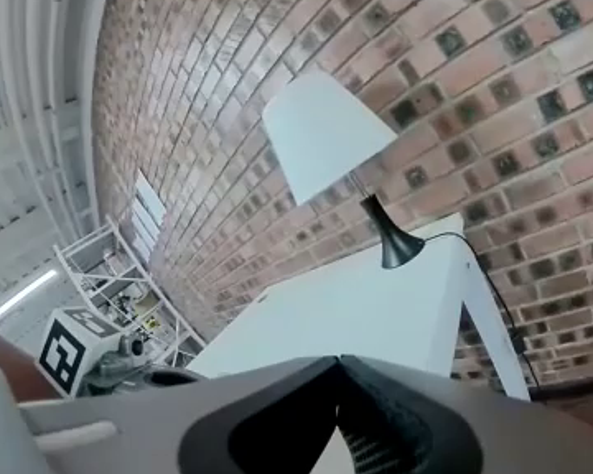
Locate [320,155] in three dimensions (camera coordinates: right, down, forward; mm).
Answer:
(33, -121, 357)

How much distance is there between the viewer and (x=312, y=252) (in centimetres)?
78.5

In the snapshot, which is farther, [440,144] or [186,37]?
[186,37]

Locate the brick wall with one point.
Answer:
[552,15]

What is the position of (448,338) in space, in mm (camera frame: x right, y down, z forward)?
(179, 124, 251)

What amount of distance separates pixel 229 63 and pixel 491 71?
2.078 feet

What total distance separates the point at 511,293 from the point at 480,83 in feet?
1.535

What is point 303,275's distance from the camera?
836 millimetres

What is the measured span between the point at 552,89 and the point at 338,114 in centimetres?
36.7

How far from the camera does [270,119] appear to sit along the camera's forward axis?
15.66 inches

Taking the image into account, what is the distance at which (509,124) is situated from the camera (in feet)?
1.026

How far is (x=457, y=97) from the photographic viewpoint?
0.350 metres

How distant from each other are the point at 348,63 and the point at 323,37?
8.2cm

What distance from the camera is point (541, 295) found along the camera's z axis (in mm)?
397

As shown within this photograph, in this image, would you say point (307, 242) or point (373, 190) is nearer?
point (373, 190)

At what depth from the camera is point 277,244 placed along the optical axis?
869mm

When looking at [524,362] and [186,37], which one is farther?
[186,37]

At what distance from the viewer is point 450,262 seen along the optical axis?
0.328 metres
